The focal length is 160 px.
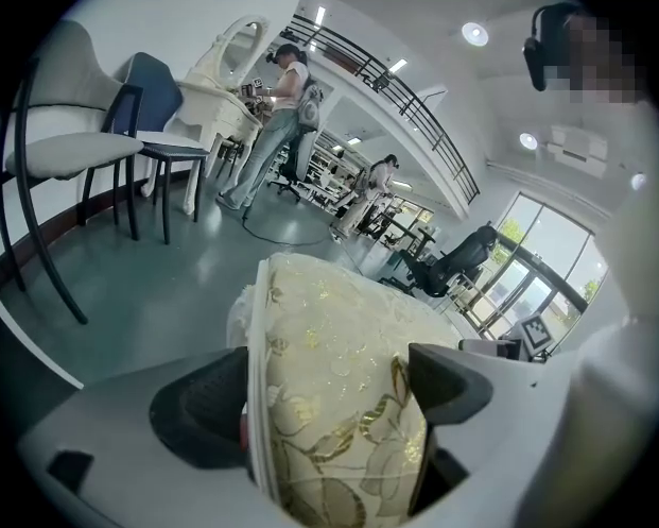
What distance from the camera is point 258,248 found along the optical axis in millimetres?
1071

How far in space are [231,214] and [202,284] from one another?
2.731ft

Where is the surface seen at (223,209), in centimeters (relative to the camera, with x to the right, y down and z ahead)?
(-89.8, -46.1, 118.4)

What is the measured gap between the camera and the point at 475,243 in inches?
43.20

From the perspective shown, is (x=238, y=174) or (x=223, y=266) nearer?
(x=223, y=266)

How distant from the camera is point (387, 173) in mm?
2354

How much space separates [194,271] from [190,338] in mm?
335

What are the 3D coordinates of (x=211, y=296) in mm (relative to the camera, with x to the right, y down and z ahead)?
(-506, 139, 592)

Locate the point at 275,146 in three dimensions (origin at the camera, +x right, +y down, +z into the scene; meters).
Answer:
(-0.428, -0.928, 1.065)

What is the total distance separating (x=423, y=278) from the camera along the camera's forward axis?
4.419ft

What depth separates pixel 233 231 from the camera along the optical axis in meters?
1.055

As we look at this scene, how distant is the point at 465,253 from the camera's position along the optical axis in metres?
1.147

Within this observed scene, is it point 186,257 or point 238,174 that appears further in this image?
point 238,174

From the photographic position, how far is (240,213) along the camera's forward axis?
1.307 metres

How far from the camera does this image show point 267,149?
3.443 ft

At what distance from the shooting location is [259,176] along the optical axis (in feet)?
4.044

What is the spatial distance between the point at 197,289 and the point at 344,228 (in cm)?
248.0

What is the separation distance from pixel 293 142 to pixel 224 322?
1.385m

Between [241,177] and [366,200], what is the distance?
6.683 feet

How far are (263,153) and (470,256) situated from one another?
1.918m
